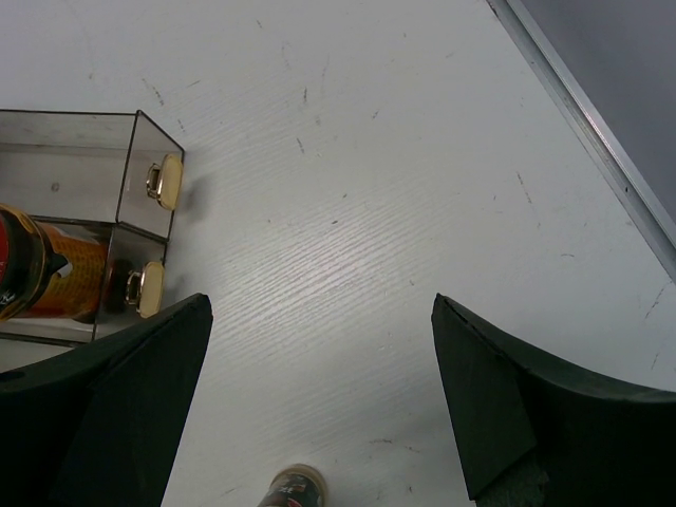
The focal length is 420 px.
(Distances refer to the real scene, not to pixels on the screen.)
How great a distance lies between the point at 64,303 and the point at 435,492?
0.27m

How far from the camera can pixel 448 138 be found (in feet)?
1.04

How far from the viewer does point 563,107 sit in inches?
12.37

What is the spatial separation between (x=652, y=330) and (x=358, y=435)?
0.708 ft

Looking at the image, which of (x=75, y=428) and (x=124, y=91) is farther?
(x=124, y=91)

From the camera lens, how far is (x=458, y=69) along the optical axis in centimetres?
32.4

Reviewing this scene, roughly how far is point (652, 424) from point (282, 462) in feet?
0.94

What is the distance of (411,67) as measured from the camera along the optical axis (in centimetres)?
32.9

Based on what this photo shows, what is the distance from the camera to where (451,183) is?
0.31 metres

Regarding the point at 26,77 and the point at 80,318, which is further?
the point at 26,77

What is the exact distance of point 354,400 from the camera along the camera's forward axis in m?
0.30

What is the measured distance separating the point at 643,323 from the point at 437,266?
0.476 feet

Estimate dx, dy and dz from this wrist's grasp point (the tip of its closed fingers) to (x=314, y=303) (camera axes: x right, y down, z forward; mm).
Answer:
(-12, 16, 160)

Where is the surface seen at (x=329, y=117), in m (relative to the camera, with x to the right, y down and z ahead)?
(-0.008, -0.113, 0.330)

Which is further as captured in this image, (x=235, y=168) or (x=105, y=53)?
(x=105, y=53)

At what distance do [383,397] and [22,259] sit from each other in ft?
0.77

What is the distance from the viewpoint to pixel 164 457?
0.11 meters

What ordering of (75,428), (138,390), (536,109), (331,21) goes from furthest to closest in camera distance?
(331,21), (536,109), (138,390), (75,428)

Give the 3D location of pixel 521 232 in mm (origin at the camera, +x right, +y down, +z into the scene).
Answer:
(133, -20, 300)

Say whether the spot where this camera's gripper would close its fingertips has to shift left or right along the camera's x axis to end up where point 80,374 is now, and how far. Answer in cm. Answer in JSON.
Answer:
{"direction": "left", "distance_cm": 4.2}

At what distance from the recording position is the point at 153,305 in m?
0.29

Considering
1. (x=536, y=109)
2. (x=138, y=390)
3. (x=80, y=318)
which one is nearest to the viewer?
(x=138, y=390)

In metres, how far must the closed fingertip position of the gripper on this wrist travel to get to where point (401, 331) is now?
0.16

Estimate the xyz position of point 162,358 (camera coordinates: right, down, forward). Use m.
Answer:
(-0.046, 0.026, 0.107)

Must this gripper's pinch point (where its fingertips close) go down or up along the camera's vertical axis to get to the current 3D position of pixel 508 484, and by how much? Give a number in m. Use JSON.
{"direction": "down", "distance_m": 0.031}

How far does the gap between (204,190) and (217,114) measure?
6.5cm

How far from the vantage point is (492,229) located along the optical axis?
303 millimetres
